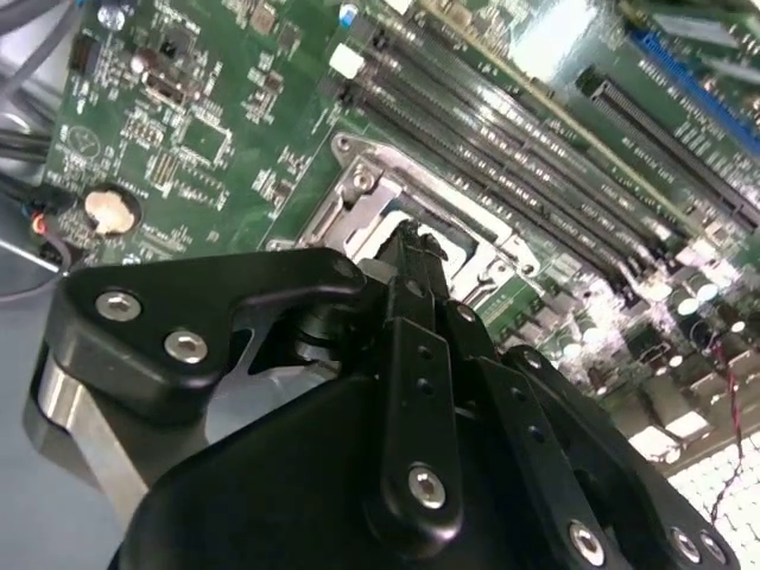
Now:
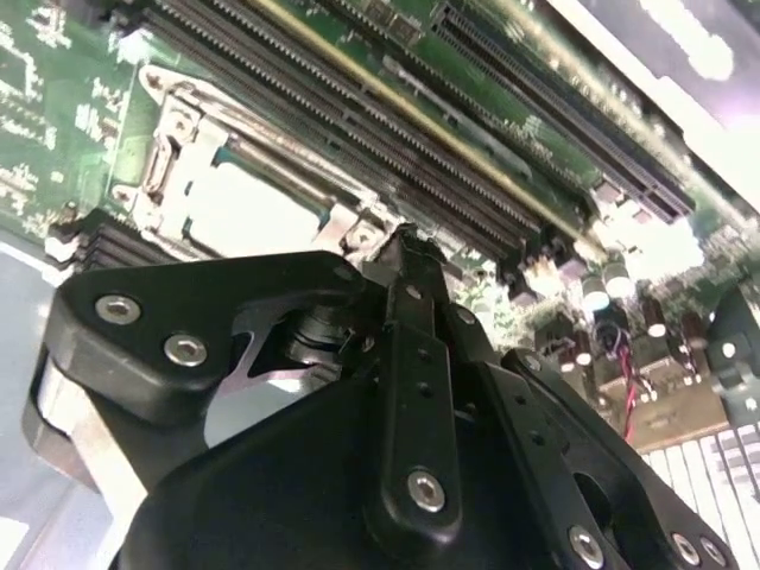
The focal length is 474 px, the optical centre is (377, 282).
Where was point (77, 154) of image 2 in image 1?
[242, 214]
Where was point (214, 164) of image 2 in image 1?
[382, 214]
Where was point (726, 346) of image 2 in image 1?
out of view
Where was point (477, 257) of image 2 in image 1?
[588, 279]
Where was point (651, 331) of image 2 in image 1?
[733, 328]
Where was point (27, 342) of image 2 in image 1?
hidden
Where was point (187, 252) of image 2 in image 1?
hidden
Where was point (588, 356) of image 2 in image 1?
[679, 358]
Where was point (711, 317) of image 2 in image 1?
out of view
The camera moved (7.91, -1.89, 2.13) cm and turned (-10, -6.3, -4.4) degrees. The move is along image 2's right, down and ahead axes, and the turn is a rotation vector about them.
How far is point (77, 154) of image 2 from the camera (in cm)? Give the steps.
Match in image 1: (242, 214)
Lens distortion: small
Without the rotation = (242, 214) rotated by (10, 6.3, 4.4) degrees = (301, 121)
Disparity in x = 301 − 77 = 224 px
Pixels from centre = 301 − 377 = -76 px
Depth = (focal length × move right − pixels from centre × move ahead) / disparity = (474 × 7.91 − (-76) × 2.13) / 224 = (3749.34 − (-161.88)) / 224 = 3911.22 / 224 = 17.5 cm
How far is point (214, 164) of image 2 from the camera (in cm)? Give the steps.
Match in image 1: (382, 214)
Lens distortion: small
Without the rotation = (382, 214) rotated by (10, 6.3, 4.4) degrees = (445, 128)
Disparity in x = 445 − 214 = 231 px
Pixels from centre = 445 − 377 = 68 px
Depth = (focal length × move right − pixels from centre × move ahead) / disparity = (474 × 7.91 − 68 × 2.13) / 231 = (3749.34 − 144.84) / 231 = 3604.5 / 231 = 15.6 cm
